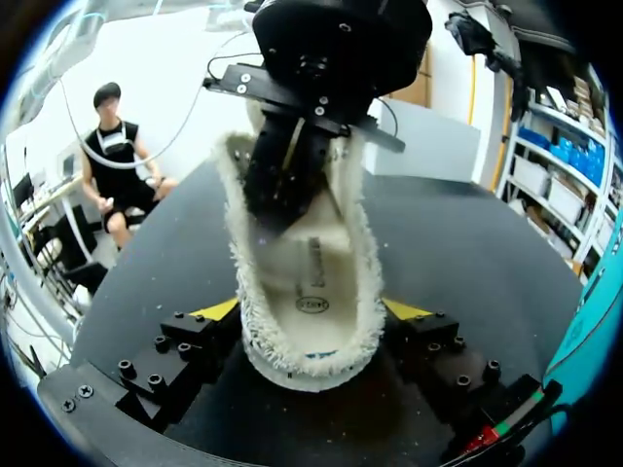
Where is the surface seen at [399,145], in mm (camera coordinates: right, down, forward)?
(60, -58, 123)

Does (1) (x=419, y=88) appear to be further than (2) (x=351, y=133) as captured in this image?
Yes

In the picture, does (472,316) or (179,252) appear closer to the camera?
(472,316)

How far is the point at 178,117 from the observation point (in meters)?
1.179

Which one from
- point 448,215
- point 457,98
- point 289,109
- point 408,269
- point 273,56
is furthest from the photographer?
point 457,98

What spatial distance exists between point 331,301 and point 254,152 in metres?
0.098

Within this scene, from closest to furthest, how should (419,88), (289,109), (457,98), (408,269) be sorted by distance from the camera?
(289,109) < (408,269) < (457,98) < (419,88)

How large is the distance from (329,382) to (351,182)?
10.5cm

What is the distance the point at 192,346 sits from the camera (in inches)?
2.39

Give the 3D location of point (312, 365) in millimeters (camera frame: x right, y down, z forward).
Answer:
(1, 58, 75)

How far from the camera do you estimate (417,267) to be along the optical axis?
0.162 m

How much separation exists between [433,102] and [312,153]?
179.4cm

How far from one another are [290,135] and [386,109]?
0.265 m

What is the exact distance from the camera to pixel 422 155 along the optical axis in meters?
0.341

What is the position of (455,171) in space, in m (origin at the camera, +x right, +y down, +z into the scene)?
(0.325, -0.134, 0.371)

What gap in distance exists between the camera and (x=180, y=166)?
1399 millimetres

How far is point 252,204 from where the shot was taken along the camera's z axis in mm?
129

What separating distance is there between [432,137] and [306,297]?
15.17 inches

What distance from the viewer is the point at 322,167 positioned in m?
0.132

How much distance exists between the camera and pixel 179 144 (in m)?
1.299

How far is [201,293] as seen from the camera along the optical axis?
13.3cm

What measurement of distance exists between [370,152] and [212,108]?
1417mm

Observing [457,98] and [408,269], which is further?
[457,98]
